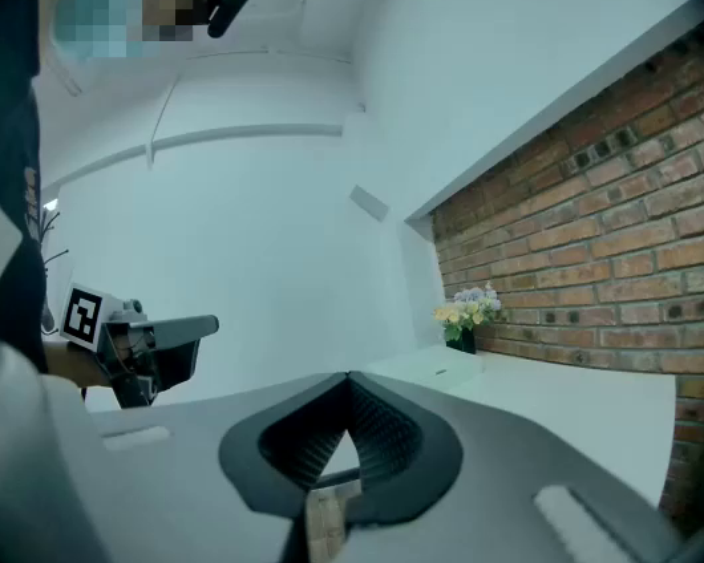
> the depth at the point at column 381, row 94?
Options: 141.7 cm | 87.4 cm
87.4 cm
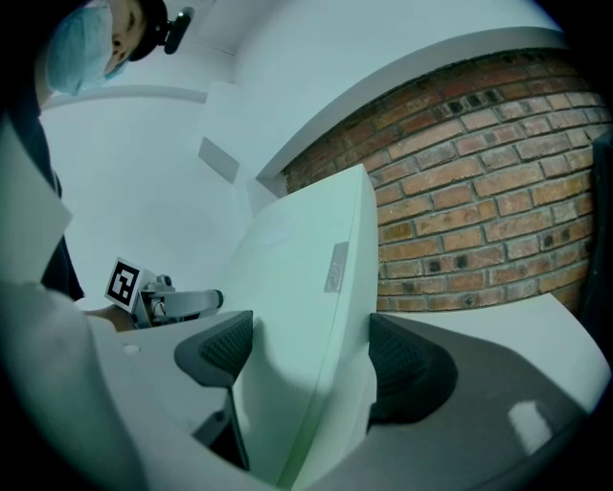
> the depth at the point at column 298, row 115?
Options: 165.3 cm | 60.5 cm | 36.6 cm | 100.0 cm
36.6 cm
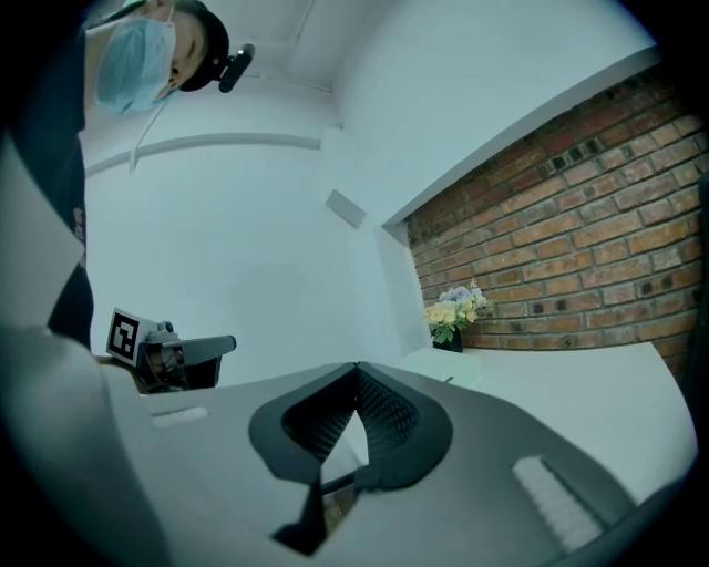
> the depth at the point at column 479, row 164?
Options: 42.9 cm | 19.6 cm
42.9 cm
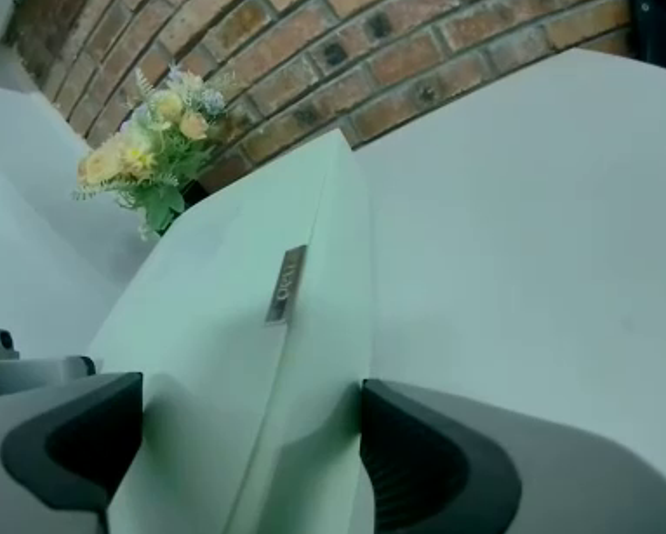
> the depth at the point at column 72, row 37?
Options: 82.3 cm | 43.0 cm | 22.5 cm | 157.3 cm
22.5 cm
